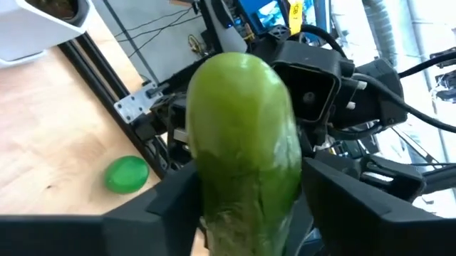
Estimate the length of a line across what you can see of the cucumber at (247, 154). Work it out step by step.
Actual size: about 3.9 cm
Edge pixels: (196, 164), (298, 145)
Size in pixels = sqrt((298 - 196)^2 + (164 - 145)^2) = 104 px
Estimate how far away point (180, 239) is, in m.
0.08
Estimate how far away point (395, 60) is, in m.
3.62
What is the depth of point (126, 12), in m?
2.23
